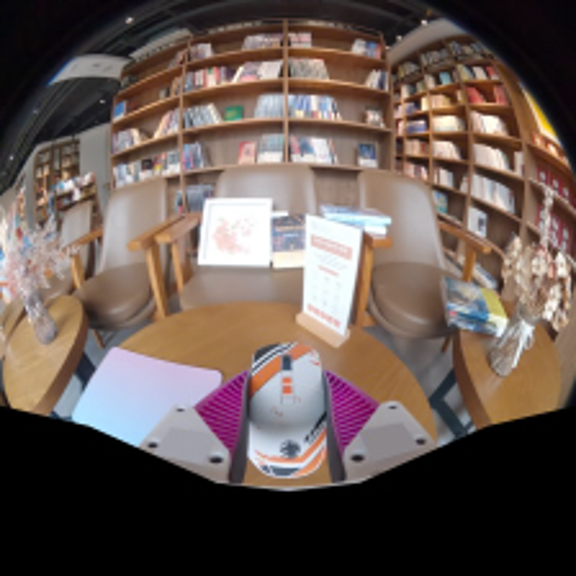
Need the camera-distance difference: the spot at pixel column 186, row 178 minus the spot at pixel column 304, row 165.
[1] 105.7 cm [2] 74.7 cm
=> 2
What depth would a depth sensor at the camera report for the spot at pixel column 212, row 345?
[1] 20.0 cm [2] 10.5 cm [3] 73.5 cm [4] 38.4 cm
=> 4
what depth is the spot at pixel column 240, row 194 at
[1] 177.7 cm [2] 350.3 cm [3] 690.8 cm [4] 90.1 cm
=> 4
